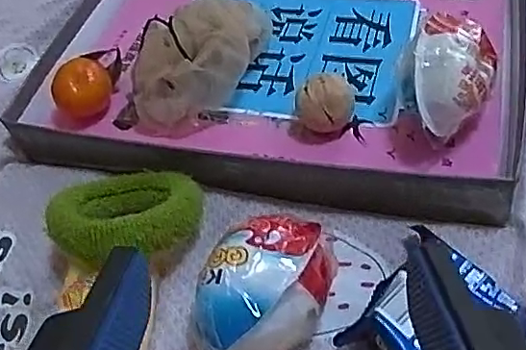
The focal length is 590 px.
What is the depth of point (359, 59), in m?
0.360
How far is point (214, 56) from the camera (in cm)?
33.6
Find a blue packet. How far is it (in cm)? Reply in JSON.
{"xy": [387, 316], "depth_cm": 21.5}
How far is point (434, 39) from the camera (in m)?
0.288
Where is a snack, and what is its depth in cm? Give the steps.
Location: (264, 282)
Opposite edges: (199, 274), (320, 310)
Size in the image = √((320 - 199)² + (310 - 274)²) = 126 px
Real size ≈ 4.9 cm
Distance from the camera = focal length · real size / size in the image = 590 · 4.9 / 126 = 22.9 cm
